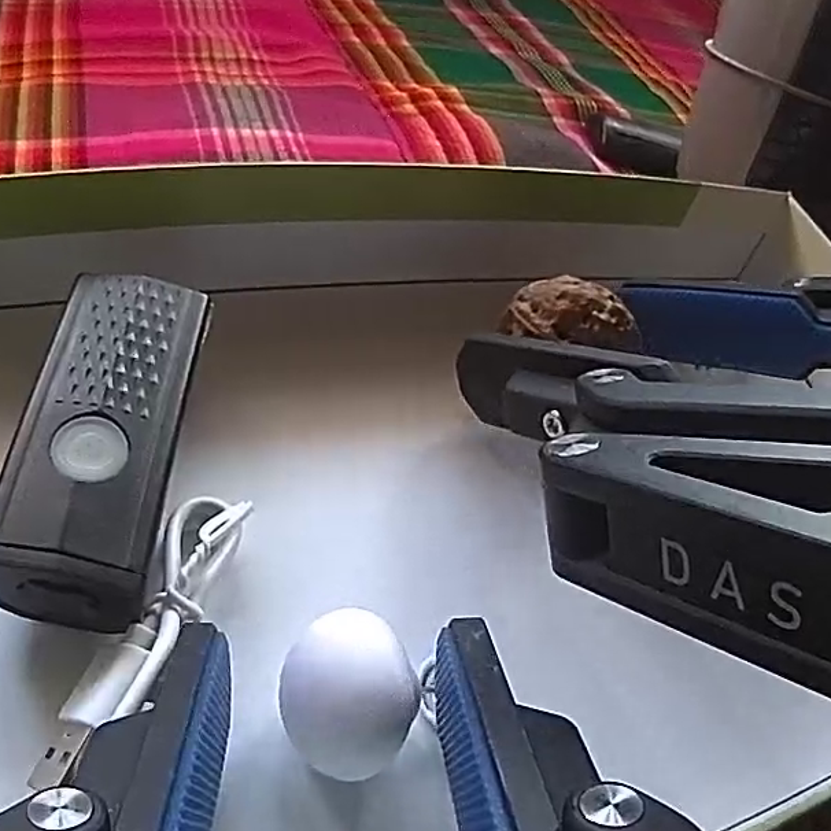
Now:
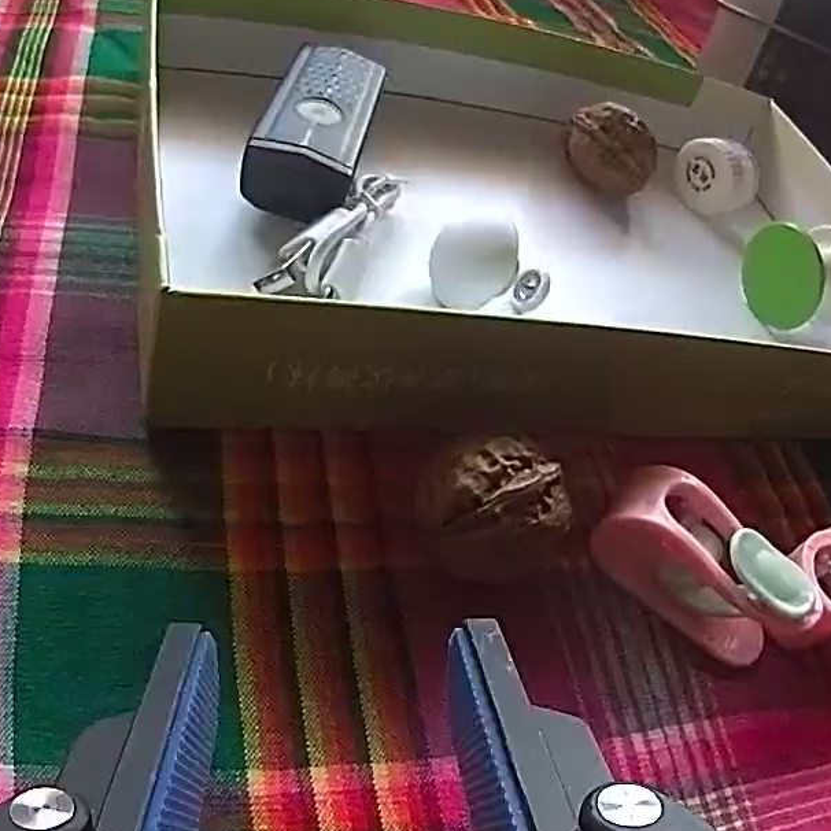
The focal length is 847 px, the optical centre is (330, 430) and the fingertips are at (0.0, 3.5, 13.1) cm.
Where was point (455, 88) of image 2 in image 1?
[333, 267]
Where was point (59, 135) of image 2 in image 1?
out of view
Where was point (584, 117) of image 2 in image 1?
[527, 308]
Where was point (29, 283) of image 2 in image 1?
out of view
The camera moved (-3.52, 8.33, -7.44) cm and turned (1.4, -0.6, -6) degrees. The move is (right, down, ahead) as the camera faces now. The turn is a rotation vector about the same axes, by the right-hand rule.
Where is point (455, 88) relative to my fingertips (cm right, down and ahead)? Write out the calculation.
Match in image 1: (333, 267)
Lens distortion: too large to triangulate
Estimated depth ≈ 26.8 cm
Right of the camera ≈ 4.3 cm
Down from the camera ≈ -11.6 cm
From the fingertips = (right, down, depth) - fingertips = (4.3, -11.6, 26.8) - (0.0, 3.5, 13.1) = (4.3, -15.1, 13.7) cm
Between the fingers? no
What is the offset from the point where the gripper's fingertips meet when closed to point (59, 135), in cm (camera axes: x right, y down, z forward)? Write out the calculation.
Match in image 1: out of view, so can't triangulate
Estimated depth ≈ 21.5 cm
Right of the camera ≈ -7.5 cm
Down from the camera ≈ -8.1 cm
From the fingertips = (right, down, depth) - fingertips = (-7.5, -8.1, 21.5) - (0.0, 3.5, 13.1) = (-7.5, -11.6, 8.4) cm
Between the fingers? no
